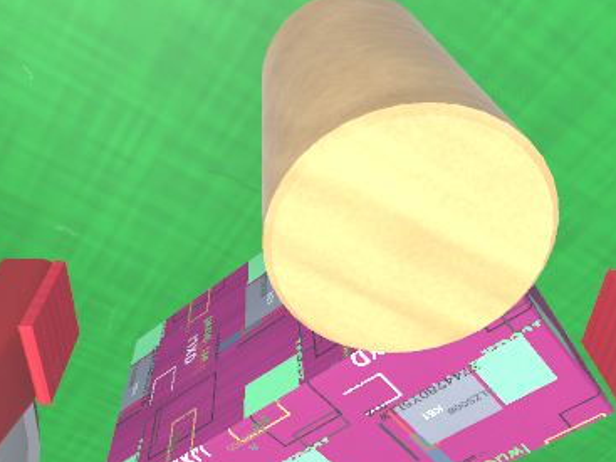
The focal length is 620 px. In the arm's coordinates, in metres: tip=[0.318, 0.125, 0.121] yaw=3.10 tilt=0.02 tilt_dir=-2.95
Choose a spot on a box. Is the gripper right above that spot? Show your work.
Box: at (319, 425)
Spot straight below the gripper: (303, 125)
Error right in the picture: about 0.002 m
Error up in the picture: about -0.044 m
Picture right, in the arm's axes = (cos(yaw), sin(yaw)) = (cos(3.10), sin(3.10)) = (-0.999, 0.042)
Picture up, in the arm's axes = (-sin(yaw), cos(yaw)) = (-0.042, -0.999)
Move = error right * picture right + error up * picture up = 0.002 * (-0.999, 0.042) + (-0.044) * (-0.042, -0.999) = (0.000, 0.044) m
Goal = tip + move = (0.318, 0.125) + (0.000, 0.044) = (0.318, 0.169) m
Distance to move = sqrt(0.000^2 + 0.044^2) = 0.044 m
Lined up (within 0.02 m)? 0.044 >= 0.02, so no
